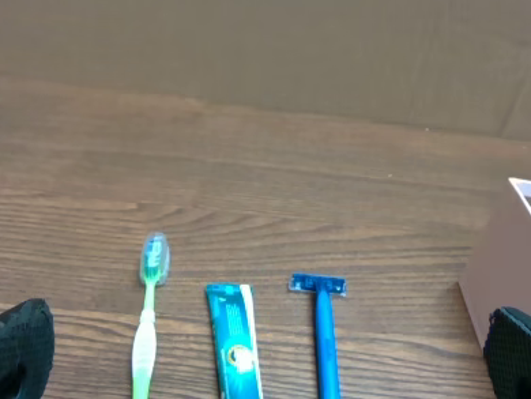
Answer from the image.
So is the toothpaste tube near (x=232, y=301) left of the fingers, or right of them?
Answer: left
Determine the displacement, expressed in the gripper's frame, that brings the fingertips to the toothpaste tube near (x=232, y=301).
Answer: left 2.8 centimetres; down 14.3 centimetres; forward 15.9 centimetres
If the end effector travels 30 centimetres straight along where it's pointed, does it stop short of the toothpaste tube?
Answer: no
